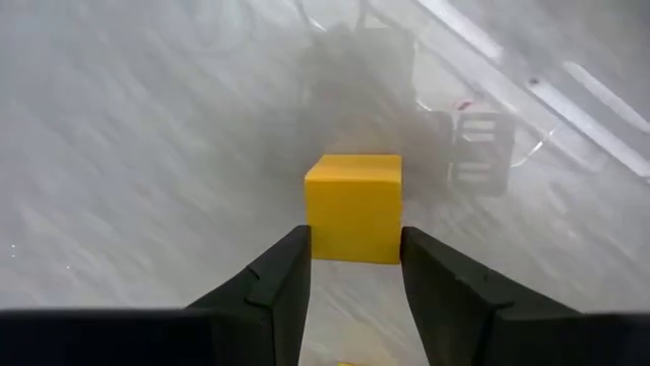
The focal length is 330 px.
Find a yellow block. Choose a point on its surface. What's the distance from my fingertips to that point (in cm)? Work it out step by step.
Where the fingertips would meet: pixel (357, 238), depth ≈ 10.9 cm
Yellow block: pixel (353, 207), depth ≈ 10.4 cm
Ahead = object depth − fingertip depth = 10.4 − 10.9 = -0.5 cm
Right of the fingertips ≈ -0.2 cm
Down from the fingertips ≈ -1.1 cm
Total distance = √(ahead² + right² + down²) = √((-0.5)² + (-0.2)² + (-1.1)²) = 1.2 cm
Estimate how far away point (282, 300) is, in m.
0.064
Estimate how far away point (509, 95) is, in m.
0.119
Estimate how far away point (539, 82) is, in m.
0.116
